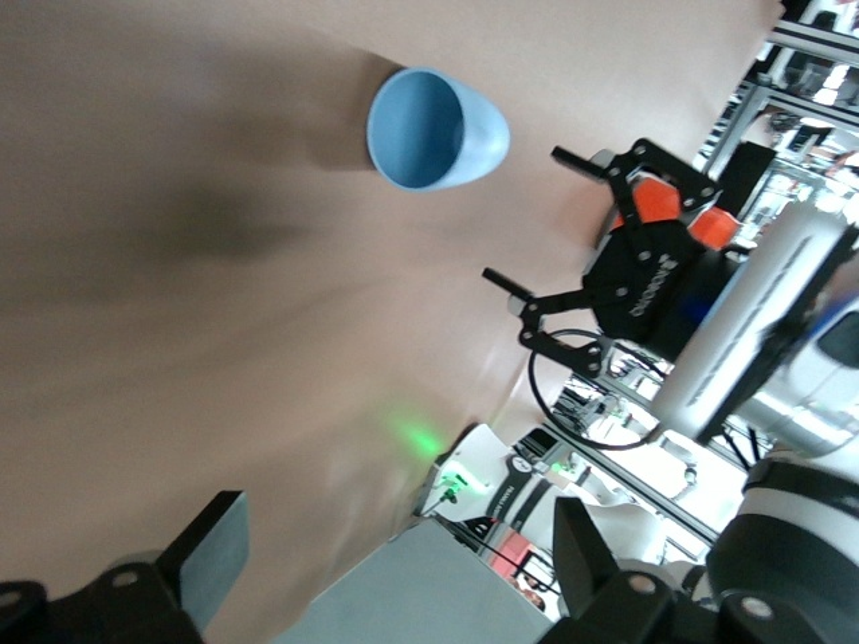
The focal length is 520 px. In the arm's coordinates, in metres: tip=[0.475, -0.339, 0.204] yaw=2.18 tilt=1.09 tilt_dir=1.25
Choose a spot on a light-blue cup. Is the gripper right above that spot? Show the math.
Light-blue cup: at (436, 134)
Spot straight below the gripper: (89, 248)
Gap right in the image: about 0.250 m
Gap up in the image: about -0.050 m (measured parallel to the ground, though from here the point appears above the landing spot)
Image right, in the arm's axes = (cos(yaw), sin(yaw)) = (cos(2.18), sin(2.18)) = (-0.572, 0.820)
Image up, in the arm's axes = (-sin(yaw), cos(yaw)) = (-0.820, -0.572)
Move = gap right * image right + gap up * image up = 0.250 * (-0.572, 0.820) + (-0.050) * (-0.820, -0.572) = (-0.102, 0.234) m
New position = tip + move = (0.475, -0.339) + (-0.102, 0.234) = (0.373, -0.105) m
Length of the move = sqrt((-0.102)^2 + 0.234^2) = 0.255 m
Lined up (within 0.02 m)? 0.255 >= 0.02, so no
